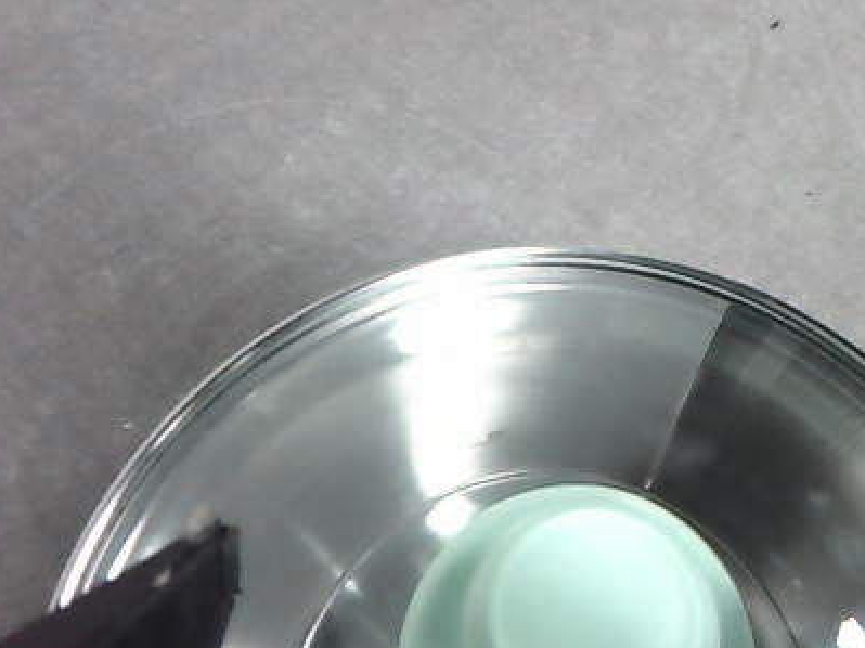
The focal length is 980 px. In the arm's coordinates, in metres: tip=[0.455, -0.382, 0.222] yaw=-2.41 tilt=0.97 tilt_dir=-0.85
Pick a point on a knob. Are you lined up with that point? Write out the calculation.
Knob: at (582, 623)
Where the gripper would land if it went straight down: (585, 547)
Error right in the picture ≈ 0.000 m
Error up in the picture ≈ -0.011 m
Picture right, in the arm's axes = (cos(yaw), sin(yaw)) = (cos(-2.41), sin(-2.41)) = (-0.744, -0.668)
Picture up, in the arm's axes = (-sin(yaw), cos(yaw)) = (0.668, -0.744)
Move = error right * picture right + error up * picture up = 0.000 * (-0.744, -0.668) + (-0.011) * (0.668, -0.744) = (-0.007, 0.008) m
Goal = tip + move = (0.455, -0.382) + (-0.007, 0.008) = (0.448, -0.374) m
Length of the move = sqrt((-0.007)^2 + 0.008^2) = 0.011 m
Lined up (within 0.02 m)? 0.011 < 0.02, so yes
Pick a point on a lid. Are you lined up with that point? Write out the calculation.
Lid: at (521, 443)
Where the gripper would land if it went straight down: (585, 547)
Error right in the picture ≈ -0.011 m
Error up in the picture ≈ 0.050 m
Picture right, in the arm's axes = (cos(yaw), sin(yaw)) = (cos(-2.41), sin(-2.41)) = (-0.744, -0.668)
Picture up, in the arm's axes = (-sin(yaw), cos(yaw)) = (0.668, -0.744)
Move = error right * picture right + error up * picture up = -0.011 * (-0.744, -0.668) + 0.050 * (0.668, -0.744) = (0.042, -0.030) m
Goal = tip + move = (0.455, -0.382) + (0.042, -0.030) = (0.497, -0.412) m
Length of the move = sqrt(0.042^2 + (-0.030)^2) = 0.052 m
Lined up (within 0.02 m)? 0.052 >= 0.02, so no
